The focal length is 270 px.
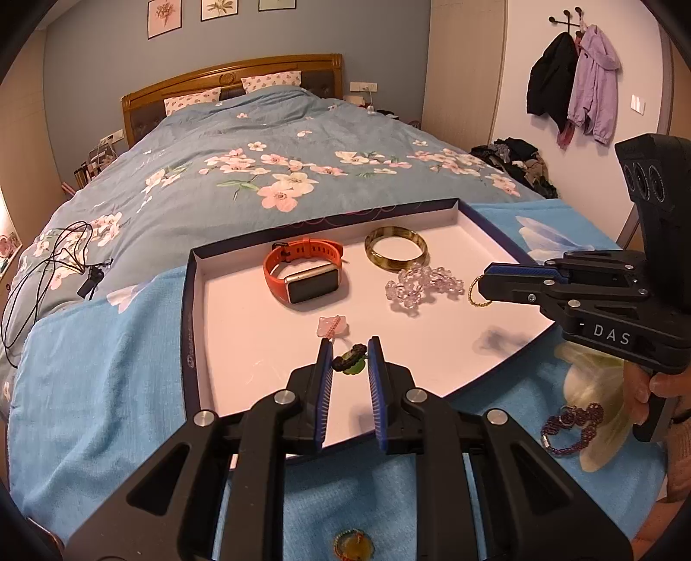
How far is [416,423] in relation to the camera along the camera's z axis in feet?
0.230

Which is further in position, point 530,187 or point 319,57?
point 319,57

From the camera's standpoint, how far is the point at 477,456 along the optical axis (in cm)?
6.1

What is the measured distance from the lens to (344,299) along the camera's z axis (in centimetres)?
21.1

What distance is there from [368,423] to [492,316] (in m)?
0.138

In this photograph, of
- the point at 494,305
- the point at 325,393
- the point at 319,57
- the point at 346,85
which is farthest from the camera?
the point at 346,85

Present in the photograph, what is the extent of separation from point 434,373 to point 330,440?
0.267 ft

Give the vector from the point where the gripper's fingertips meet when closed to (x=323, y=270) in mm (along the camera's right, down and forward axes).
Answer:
(-19, -40, 67)

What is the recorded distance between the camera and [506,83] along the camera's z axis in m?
1.220

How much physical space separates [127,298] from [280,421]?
23.5cm

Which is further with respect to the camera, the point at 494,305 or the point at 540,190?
the point at 540,190

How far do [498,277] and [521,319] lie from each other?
0.087m

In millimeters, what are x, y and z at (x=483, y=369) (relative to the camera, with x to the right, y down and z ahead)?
(97, 66, 166)

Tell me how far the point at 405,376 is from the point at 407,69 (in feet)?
8.710

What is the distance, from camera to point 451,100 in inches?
69.97

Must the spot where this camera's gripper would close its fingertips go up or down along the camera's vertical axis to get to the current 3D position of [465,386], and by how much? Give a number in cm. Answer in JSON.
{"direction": "down", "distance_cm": 2.6}

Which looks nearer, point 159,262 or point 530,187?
point 159,262

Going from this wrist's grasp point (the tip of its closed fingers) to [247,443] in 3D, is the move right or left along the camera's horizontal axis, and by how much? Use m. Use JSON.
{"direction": "left", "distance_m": 0.027}

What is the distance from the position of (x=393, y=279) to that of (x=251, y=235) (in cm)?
13.2

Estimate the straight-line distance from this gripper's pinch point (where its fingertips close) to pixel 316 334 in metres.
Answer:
0.060

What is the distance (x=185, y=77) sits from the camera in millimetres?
1247

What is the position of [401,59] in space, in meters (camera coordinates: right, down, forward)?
(0.473, -1.957, 1.749)

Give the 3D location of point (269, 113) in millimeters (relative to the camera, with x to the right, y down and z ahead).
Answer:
(-453, -943, 1262)

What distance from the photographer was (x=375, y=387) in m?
0.089

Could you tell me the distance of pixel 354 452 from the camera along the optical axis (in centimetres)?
12.7

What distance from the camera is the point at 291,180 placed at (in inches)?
19.35

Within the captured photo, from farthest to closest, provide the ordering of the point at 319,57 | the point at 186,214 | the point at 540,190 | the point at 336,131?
the point at 319,57, the point at 540,190, the point at 336,131, the point at 186,214
